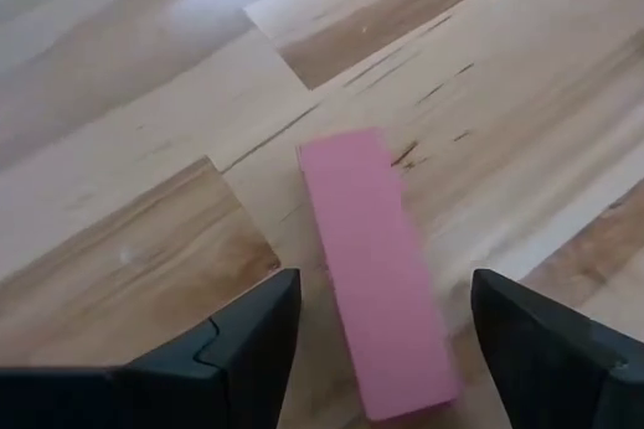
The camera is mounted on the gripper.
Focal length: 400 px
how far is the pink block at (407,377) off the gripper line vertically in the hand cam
Down 1.6 centimeters.

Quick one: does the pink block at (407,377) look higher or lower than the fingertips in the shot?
Lower.

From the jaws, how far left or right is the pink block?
Right 0.3 centimeters.

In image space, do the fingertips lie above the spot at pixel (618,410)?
Yes.

